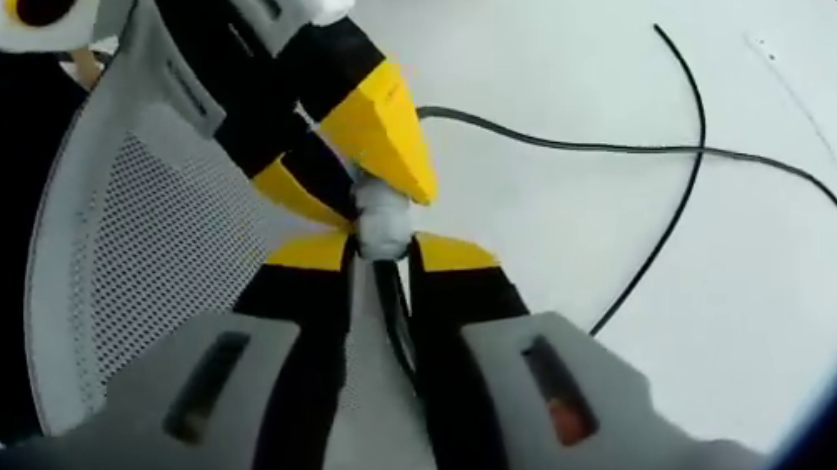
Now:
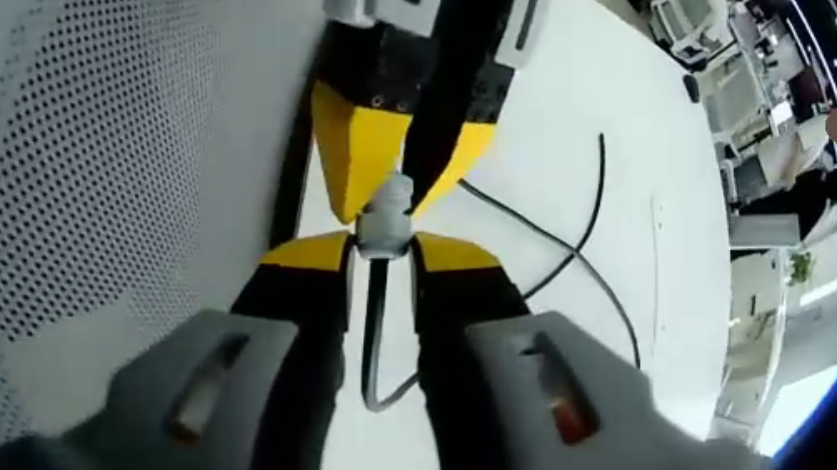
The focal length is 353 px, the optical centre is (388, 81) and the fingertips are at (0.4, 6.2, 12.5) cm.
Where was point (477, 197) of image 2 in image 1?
[569, 150]
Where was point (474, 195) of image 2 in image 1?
[564, 150]
